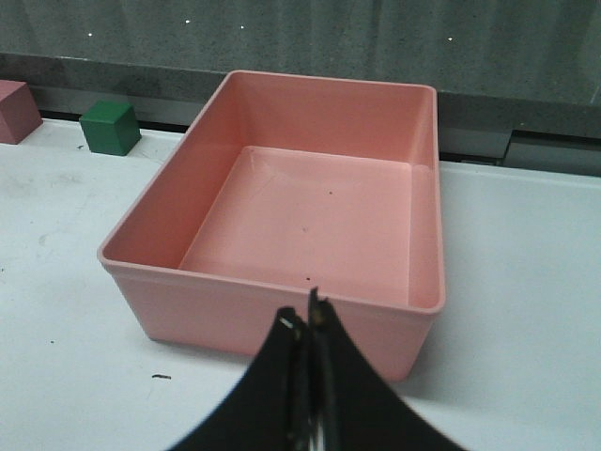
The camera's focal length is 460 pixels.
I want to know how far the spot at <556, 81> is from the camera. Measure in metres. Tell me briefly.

That's 0.54 m.

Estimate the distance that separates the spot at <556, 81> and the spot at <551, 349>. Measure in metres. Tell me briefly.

They're about 0.32 m apart.

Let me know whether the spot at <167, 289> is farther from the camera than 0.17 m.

yes

